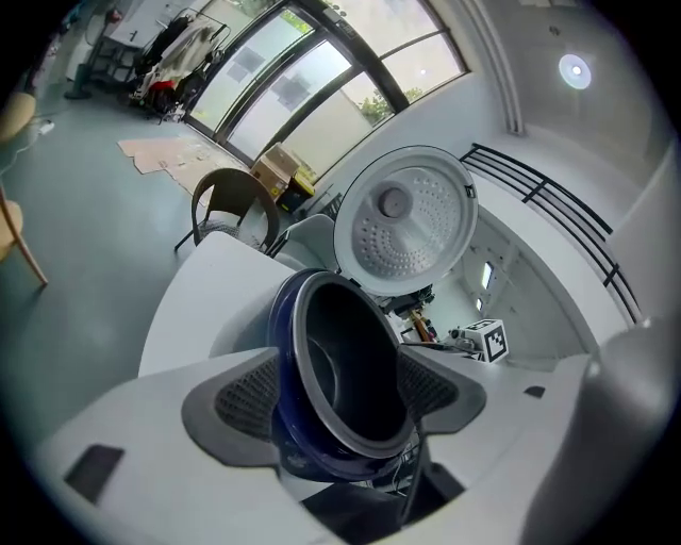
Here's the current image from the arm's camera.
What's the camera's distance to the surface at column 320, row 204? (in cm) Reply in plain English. It's roughly 275 cm from the lens.
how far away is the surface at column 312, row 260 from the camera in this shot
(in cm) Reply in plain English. Looks like 128 cm.
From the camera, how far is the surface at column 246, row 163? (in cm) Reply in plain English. Roughly 240 cm from the viewpoint.
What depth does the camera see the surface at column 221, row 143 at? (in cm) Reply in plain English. Roughly 202 cm.
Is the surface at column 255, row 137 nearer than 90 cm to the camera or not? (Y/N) N
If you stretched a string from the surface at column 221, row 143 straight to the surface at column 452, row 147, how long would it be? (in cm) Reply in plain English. They're about 457 cm apart.
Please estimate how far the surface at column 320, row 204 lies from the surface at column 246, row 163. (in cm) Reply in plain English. The distance is about 163 cm.
